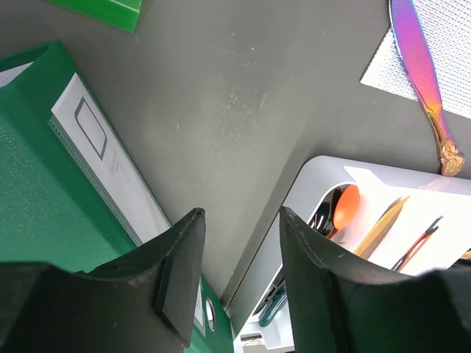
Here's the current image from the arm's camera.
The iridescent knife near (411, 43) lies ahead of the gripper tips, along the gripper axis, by 0.12 m.
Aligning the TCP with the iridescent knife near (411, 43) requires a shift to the right.
